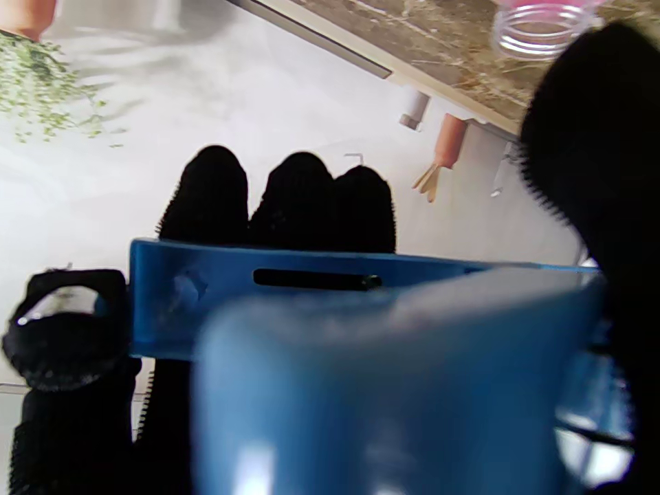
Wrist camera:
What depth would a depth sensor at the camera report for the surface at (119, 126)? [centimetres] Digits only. 49.8
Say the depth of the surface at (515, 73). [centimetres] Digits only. 54.4
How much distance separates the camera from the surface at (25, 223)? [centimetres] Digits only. 46.4
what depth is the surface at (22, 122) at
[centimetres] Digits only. 43.6
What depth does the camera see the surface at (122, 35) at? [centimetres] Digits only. 47.2
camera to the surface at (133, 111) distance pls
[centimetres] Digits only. 50.1
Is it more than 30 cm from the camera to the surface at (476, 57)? Yep.
